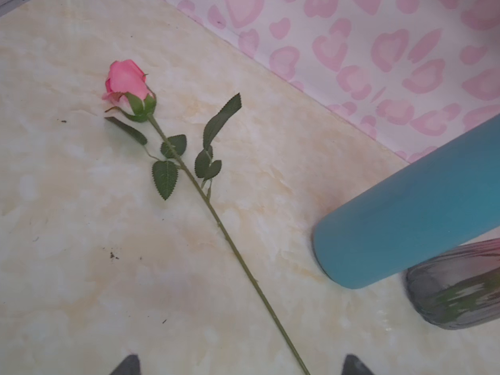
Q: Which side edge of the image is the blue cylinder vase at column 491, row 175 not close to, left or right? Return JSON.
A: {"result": "left"}
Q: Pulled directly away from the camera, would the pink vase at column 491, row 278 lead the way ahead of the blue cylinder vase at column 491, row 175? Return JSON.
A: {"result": "yes"}
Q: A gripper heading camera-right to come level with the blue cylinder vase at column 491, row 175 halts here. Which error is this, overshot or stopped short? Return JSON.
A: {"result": "stopped short"}
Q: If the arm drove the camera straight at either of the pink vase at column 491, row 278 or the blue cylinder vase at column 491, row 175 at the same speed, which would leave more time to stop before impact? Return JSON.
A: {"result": "the pink vase"}
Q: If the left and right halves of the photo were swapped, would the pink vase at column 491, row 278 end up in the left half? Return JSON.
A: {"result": "yes"}
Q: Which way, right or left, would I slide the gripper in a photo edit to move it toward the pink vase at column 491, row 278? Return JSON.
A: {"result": "right"}
